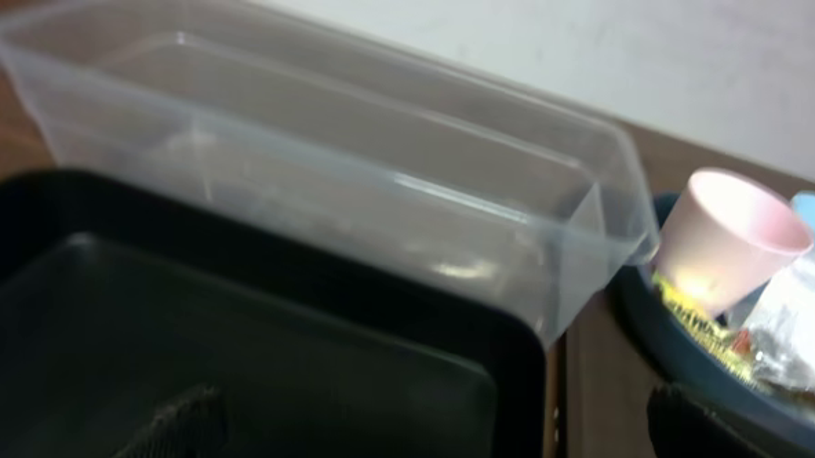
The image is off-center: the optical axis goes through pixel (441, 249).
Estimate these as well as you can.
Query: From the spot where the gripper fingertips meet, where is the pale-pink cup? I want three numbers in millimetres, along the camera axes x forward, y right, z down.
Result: (146, 160, -41)
